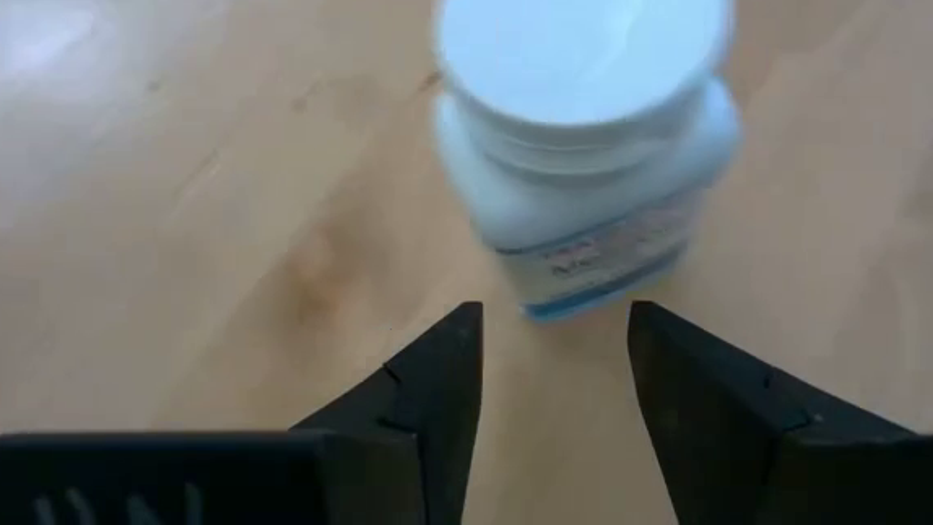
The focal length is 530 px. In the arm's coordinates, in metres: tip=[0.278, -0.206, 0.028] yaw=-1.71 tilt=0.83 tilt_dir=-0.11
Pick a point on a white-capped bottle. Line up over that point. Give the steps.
White-capped bottle: at (585, 119)
Going straight down, the gripper lands at: (544, 360)
Error right in the picture ≈ 0.003 m
Error up in the picture ≈ 0.012 m
Picture right, in the arm's axes = (cos(yaw), sin(yaw)) = (cos(-1.71), sin(-1.71)) = (-0.139, -0.990)
Picture up, in the arm's axes = (-sin(yaw), cos(yaw)) = (0.990, -0.139)
Move = error right × picture right + error up × picture up = 0.003 × (-0.139, -0.990) + 0.012 × (0.990, -0.139) = (0.011, -0.005) m
Target = tip + move = (0.278, -0.206) + (0.011, -0.005) = (0.289, -0.211) m
Length of the move = √(0.011² + (-0.005)²) = 0.012 m
Lined up before moving (within 0.02 m)? 0.012 < 0.02, so yes
